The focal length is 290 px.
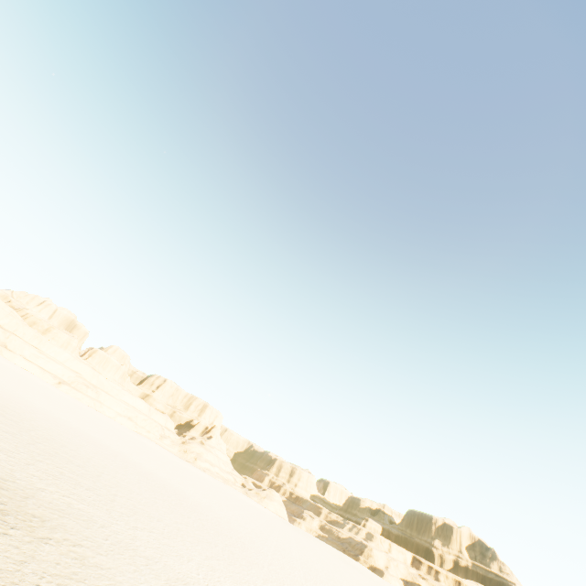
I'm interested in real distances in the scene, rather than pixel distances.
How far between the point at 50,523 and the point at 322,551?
211 feet

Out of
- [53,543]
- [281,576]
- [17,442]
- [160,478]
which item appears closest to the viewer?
[53,543]

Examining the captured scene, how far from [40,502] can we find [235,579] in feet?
27.3

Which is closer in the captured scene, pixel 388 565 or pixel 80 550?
pixel 80 550

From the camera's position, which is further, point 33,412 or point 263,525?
point 263,525

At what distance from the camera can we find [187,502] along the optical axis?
23.3 meters

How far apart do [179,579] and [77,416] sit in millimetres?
40249

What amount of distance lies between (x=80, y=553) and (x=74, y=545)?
39cm

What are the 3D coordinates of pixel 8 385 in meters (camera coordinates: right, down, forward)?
(-28.81, 9.42, 29.69)

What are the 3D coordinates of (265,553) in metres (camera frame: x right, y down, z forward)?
(-2.01, 18.77, 21.11)

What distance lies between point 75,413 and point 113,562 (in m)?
43.8

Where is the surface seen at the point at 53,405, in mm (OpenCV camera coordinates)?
(-29342, 13745, 35906)

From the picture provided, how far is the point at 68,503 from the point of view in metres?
9.93

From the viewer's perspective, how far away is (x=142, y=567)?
8516 mm

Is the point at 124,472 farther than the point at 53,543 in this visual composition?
Yes

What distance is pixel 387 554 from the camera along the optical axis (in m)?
74.2

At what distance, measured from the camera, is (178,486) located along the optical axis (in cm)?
2892

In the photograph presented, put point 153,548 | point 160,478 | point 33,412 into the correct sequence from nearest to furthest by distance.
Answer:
point 153,548, point 33,412, point 160,478

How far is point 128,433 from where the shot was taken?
64312mm

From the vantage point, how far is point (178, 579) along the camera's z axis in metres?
9.09

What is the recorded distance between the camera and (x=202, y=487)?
42594mm

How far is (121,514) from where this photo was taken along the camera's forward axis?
11.9 m

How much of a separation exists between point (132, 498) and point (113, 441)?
24038 millimetres
